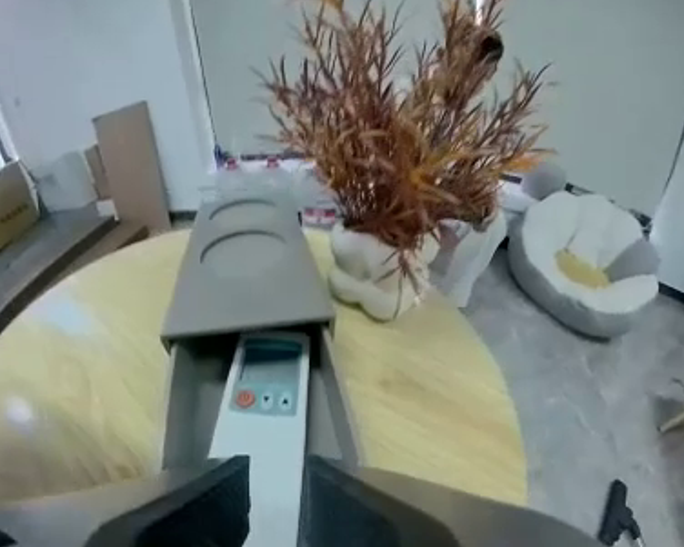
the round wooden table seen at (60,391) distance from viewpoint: 0.163 m
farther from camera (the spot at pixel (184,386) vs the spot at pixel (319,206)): the spot at pixel (319,206)
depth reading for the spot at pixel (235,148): 1.952 m
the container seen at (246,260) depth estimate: 0.231 m
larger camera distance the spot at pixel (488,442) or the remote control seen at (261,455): the spot at pixel (488,442)
